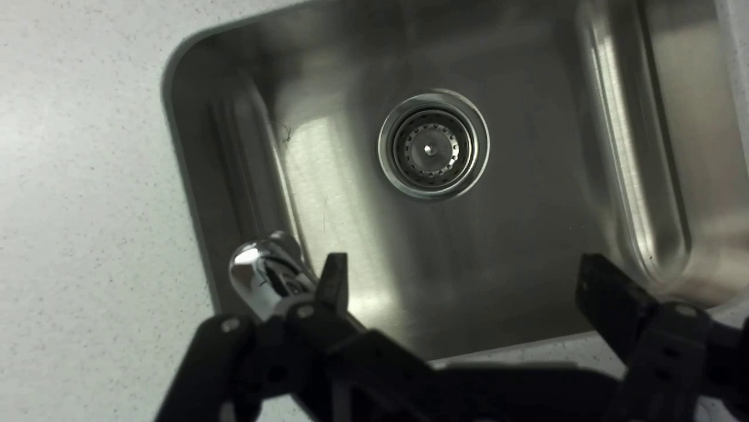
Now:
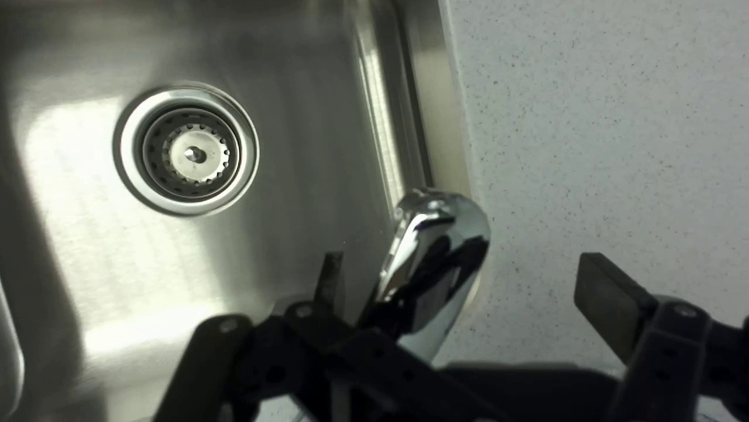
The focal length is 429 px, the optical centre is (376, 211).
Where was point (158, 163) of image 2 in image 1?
[401, 158]
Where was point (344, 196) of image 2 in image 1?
[570, 182]
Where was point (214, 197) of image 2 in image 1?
[449, 186]
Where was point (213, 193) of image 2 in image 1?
[448, 183]
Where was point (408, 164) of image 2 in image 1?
[644, 149]
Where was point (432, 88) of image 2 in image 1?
[686, 69]
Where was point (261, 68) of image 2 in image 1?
[492, 68]
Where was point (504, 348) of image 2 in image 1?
out of view
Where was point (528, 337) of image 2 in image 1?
out of view
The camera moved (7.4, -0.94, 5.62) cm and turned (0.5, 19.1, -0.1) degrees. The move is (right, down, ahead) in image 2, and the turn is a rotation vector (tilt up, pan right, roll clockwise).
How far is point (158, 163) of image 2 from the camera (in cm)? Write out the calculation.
Same point in image 1: (401, 158)
Lens distortion: small
Corrected for the turn = (401, 158) rotated by (-0.5, -19.1, 0.1) degrees = (255, 160)
Disparity in x = 255 - 158 = 97 px
Pixels from centre = 255 - 376 = -121 px
Depth = (focal length * move right - pixels from centre * move ahead) / disparity = (429 * 7.4 - (-121) * 5.62) / 97 = (3174.6 - (-680.02)) / 97 = 3854.62 / 97 = 39.7 cm
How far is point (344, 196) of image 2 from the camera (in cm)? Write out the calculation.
Same point in image 1: (570, 182)
Lens distortion: small
Corrected for the turn = (570, 182) rotated by (-0.5, -19.1, 0.1) degrees = (415, 188)
Disparity in x = 415 - 344 = 71 px
Pixels from centre = 415 - 376 = 39 px
Depth = (focal length * move right - pixels from centre * move ahead) / disparity = (429 * 7.4 - 39 * 5.62) / 71 = (3174.6 - 219.18) / 71 = 2955.42 / 71 = 41.6 cm
